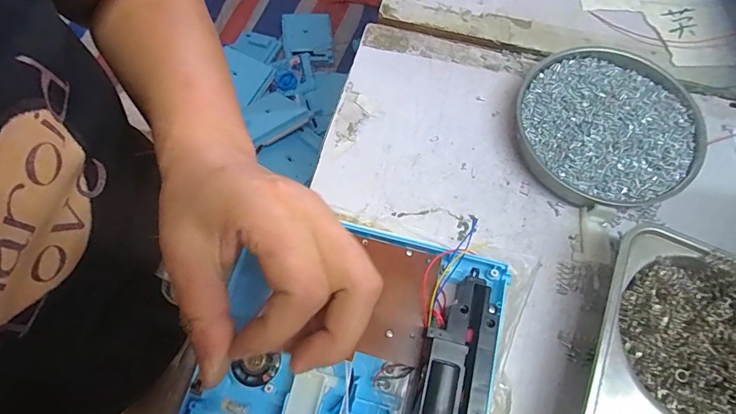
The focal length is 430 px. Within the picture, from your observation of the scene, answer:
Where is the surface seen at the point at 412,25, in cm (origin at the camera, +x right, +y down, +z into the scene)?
(3.9, -16.1, 38.7)

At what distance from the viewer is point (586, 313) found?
29.8 cm

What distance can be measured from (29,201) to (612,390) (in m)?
0.307

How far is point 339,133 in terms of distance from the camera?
0.351 meters

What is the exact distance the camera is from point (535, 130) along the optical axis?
0.344 m

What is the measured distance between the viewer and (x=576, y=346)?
0.952 ft

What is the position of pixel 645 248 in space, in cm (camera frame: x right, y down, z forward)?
(17.4, 2.6, 27.3)

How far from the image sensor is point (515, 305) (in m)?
0.266

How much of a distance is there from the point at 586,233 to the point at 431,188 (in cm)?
11.7

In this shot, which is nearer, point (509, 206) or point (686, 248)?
point (686, 248)

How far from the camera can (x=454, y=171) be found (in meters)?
0.342

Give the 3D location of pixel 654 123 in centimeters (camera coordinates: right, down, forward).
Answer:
(22.3, -6.5, 33.7)

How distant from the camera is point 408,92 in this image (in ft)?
1.213

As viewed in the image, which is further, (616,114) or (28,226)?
(616,114)

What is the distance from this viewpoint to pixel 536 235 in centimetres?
32.2

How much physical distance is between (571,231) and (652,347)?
94 millimetres

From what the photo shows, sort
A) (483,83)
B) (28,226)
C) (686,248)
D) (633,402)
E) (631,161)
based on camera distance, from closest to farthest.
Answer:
(28,226) → (633,402) → (686,248) → (631,161) → (483,83)

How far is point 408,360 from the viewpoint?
0.822ft

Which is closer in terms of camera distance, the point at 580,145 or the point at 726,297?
the point at 726,297

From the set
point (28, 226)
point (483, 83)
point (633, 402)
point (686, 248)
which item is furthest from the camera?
point (483, 83)

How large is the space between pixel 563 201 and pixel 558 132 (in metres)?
0.057

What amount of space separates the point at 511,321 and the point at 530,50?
0.783 feet

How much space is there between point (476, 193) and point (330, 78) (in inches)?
32.43
